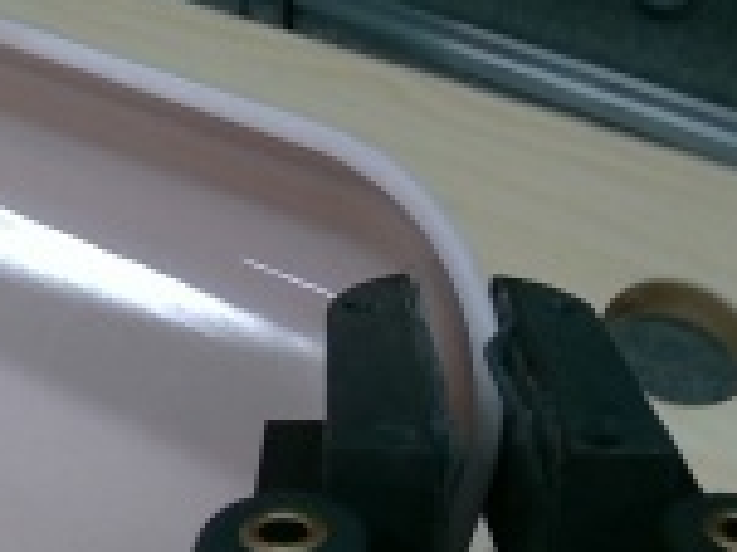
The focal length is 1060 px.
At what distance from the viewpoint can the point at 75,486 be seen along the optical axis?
6.31 inches

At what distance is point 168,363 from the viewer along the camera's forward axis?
164mm

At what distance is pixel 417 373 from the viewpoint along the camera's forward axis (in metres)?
0.09

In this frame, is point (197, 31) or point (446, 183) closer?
point (446, 183)

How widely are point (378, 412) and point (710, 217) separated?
1.038 feet

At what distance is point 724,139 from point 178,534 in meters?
1.27

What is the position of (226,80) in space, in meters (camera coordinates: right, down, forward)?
(-0.055, -0.076, 0.416)

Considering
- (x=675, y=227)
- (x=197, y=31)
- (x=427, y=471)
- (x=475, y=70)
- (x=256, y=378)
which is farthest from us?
(x=475, y=70)

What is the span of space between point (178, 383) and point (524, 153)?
0.837ft

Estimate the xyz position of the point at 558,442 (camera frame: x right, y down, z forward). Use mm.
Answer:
(14, 12, 77)

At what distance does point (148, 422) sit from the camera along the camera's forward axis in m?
0.16

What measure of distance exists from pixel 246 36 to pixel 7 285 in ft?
0.91

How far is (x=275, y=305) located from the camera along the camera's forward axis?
6.40 inches

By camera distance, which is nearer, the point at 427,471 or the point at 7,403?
the point at 427,471

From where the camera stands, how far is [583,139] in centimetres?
40.0

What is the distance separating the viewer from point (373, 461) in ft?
0.25

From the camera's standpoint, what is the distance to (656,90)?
137.2 centimetres

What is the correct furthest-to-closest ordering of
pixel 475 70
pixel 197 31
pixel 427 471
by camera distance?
pixel 475 70 → pixel 197 31 → pixel 427 471

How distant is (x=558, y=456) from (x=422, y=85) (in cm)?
35.2

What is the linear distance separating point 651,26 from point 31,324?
139.9 cm

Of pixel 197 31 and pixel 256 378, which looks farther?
pixel 197 31

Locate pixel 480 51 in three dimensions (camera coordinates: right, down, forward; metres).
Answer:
(0.149, -0.298, 1.418)

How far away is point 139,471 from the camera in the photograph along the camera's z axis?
15.9 cm
